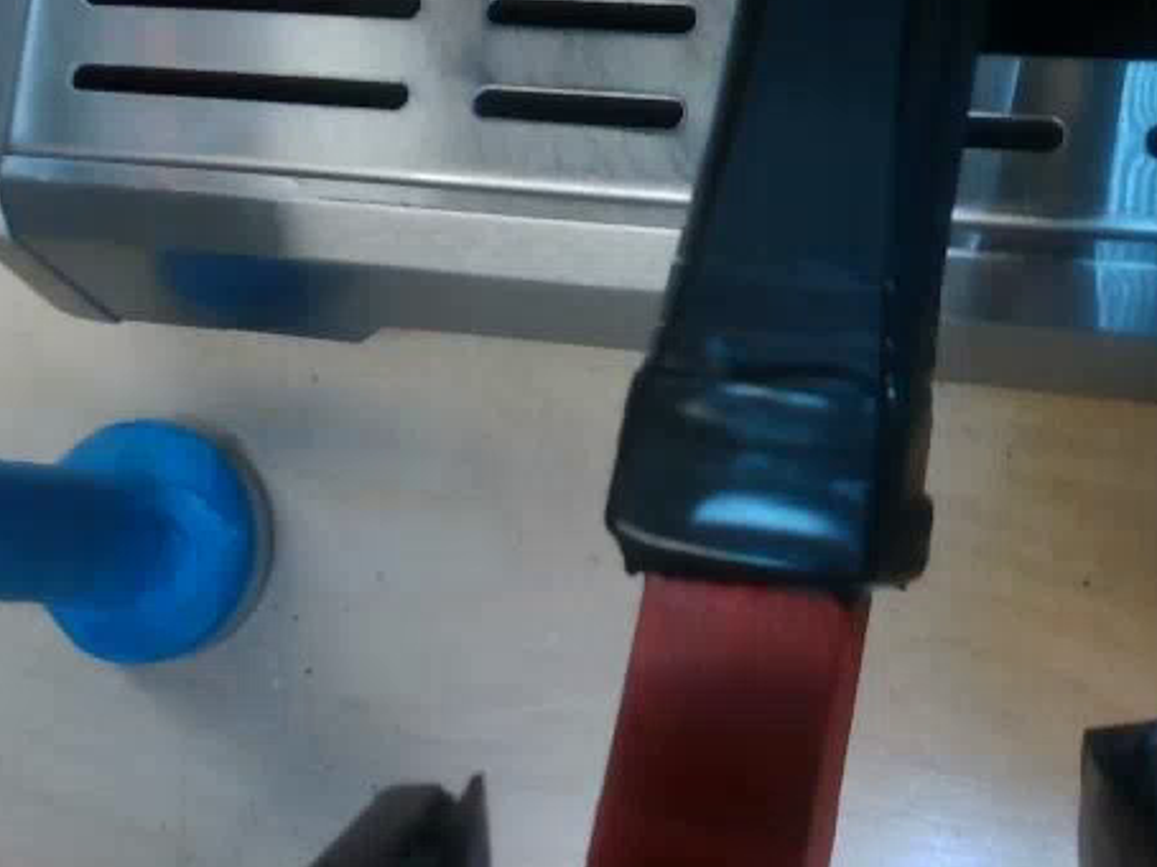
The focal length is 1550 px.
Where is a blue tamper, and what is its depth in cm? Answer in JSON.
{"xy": [141, 539], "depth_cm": 30.9}
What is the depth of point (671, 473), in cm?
13.9
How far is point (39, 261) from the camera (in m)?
0.301
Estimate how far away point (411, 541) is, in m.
0.324
